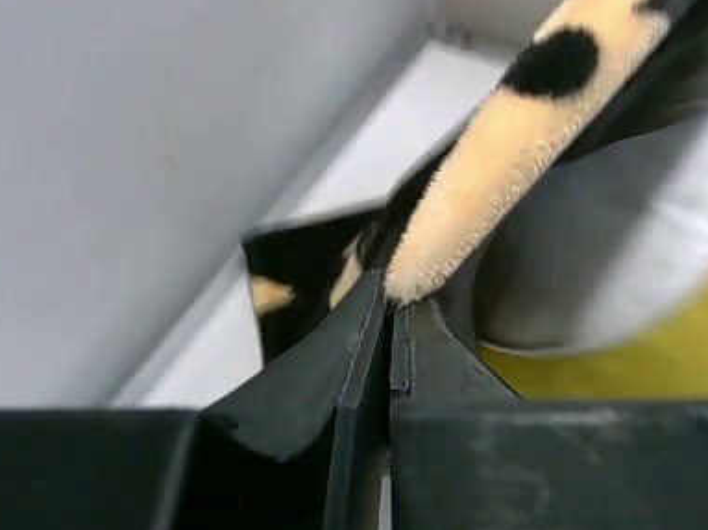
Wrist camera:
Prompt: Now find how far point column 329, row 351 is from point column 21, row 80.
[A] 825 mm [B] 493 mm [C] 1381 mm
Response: B

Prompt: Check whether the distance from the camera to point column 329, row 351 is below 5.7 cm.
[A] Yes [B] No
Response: B

